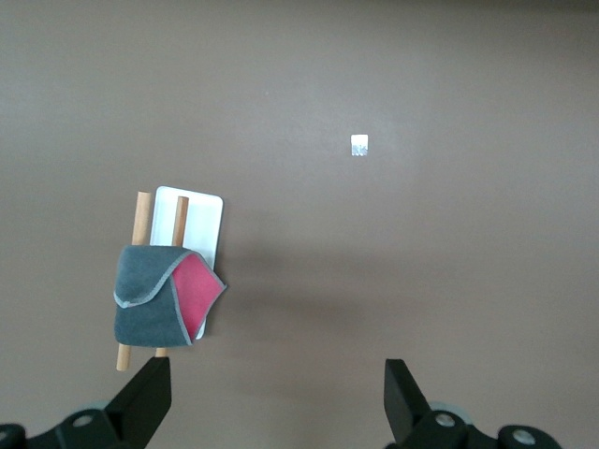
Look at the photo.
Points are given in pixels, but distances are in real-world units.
Q1. So how far is the spot at x=484, y=372 from the spot at x=6, y=260?
A1. 818 millimetres.

Q2. camera to the spot at x=63, y=116 distance pls
A2. 567 millimetres.

Q3. Estimate the true distance between the spot at x=4, y=199 and the spot at x=110, y=182.
A3. 182 millimetres.

Q4. If I'm looking through this camera, how far away is the spot at x=297, y=70?
A4. 547 millimetres.

Q5. I'd like to know the distance between the spot at x=297, y=70 and the spot at x=63, y=116.
A5. 375 millimetres.

